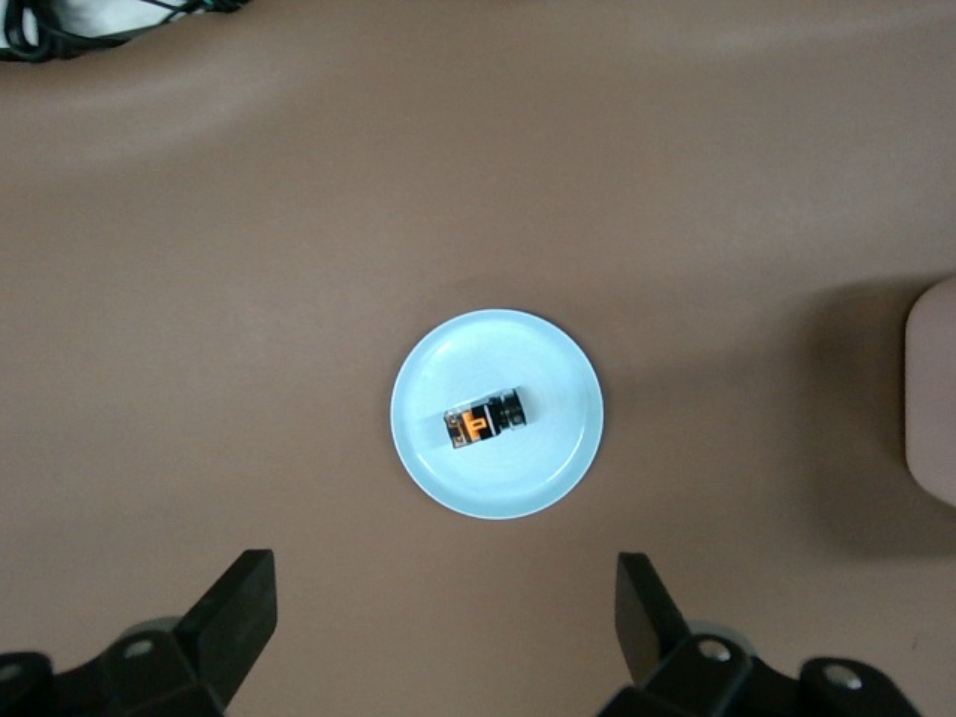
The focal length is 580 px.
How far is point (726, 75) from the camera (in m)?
0.487
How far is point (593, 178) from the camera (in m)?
0.497
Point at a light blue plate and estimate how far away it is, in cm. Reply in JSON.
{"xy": [489, 351], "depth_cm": 50.4}
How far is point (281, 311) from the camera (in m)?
0.512
